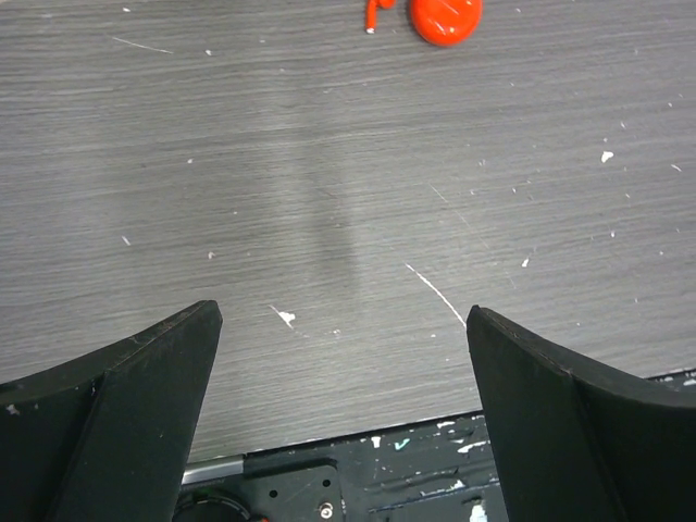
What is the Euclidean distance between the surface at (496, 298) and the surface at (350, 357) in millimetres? 123 millimetres
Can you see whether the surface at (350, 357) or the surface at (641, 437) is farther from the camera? The surface at (350, 357)
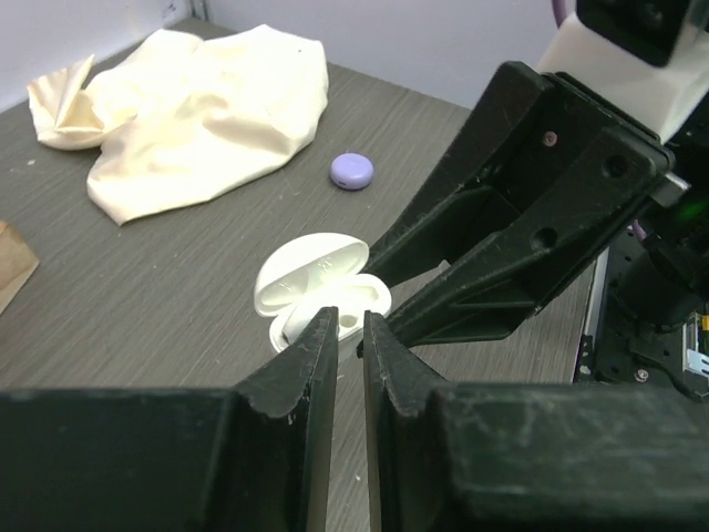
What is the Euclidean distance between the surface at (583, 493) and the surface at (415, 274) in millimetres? 179 millimetres
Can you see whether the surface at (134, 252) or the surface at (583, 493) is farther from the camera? The surface at (134, 252)
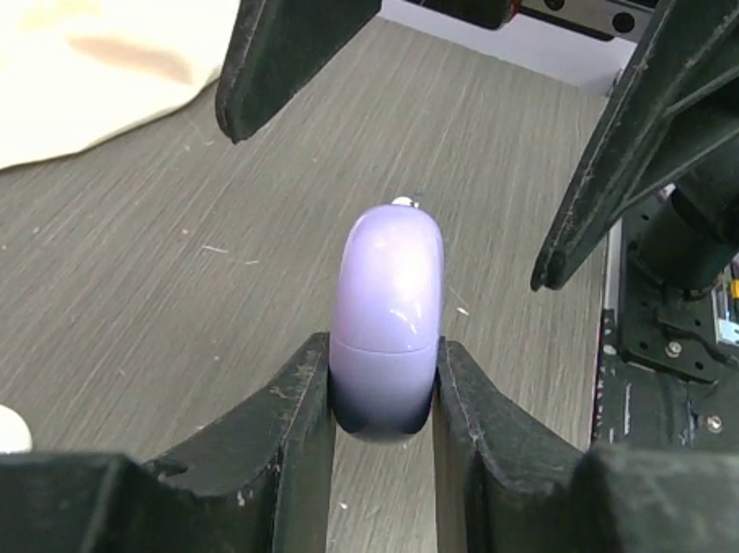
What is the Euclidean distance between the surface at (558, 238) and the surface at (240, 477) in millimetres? 76 millimetres
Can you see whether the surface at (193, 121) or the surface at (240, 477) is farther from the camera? The surface at (193, 121)
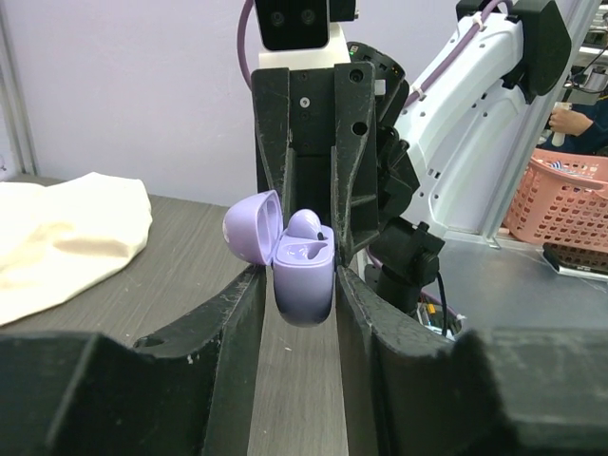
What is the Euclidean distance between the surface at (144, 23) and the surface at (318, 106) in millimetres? 610 millimetres
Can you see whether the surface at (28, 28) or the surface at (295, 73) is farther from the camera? The surface at (28, 28)
